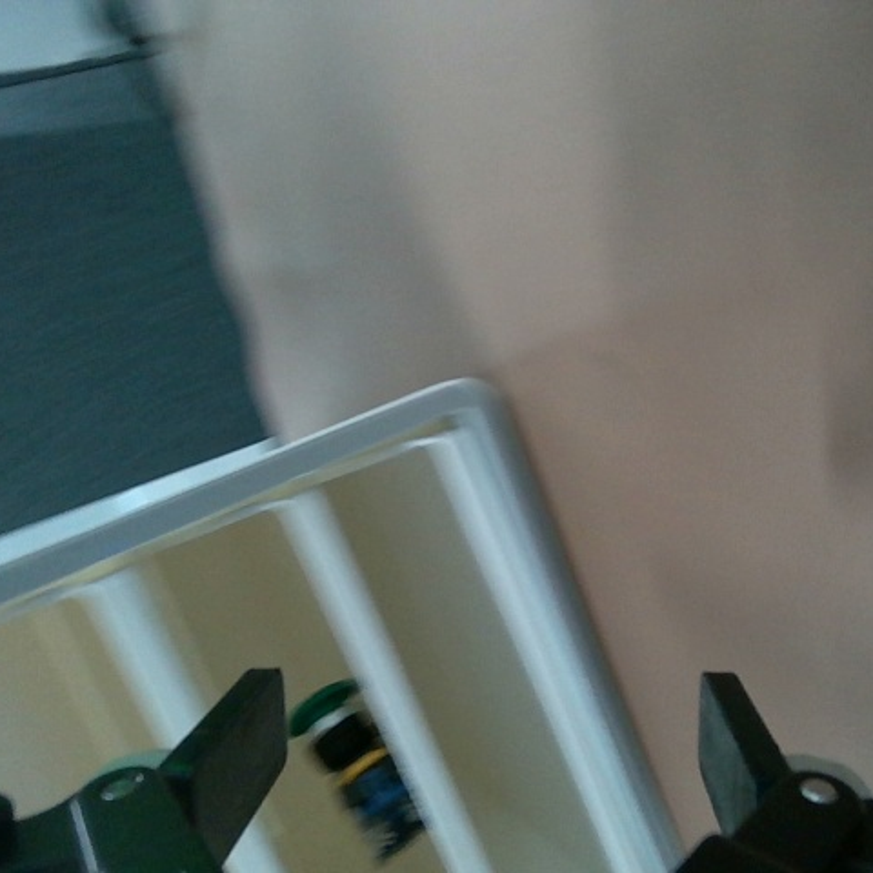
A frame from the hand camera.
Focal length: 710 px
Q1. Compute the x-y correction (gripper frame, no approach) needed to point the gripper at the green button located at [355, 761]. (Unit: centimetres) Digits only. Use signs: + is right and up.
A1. (-6.4, -7.8)

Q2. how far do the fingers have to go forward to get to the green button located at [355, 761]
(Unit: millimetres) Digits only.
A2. 116

